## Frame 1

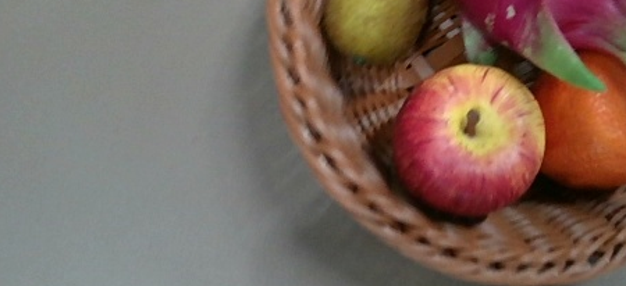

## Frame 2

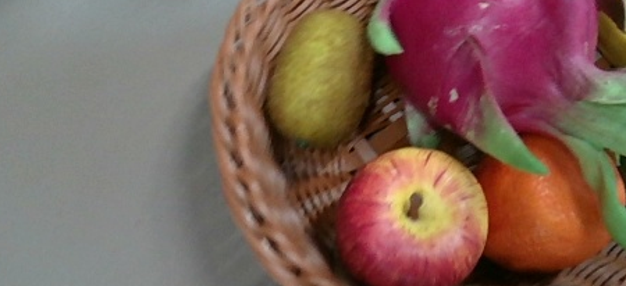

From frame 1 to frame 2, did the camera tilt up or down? Up.
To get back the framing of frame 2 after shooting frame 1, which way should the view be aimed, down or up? Up.
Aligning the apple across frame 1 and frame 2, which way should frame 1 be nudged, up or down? Down.
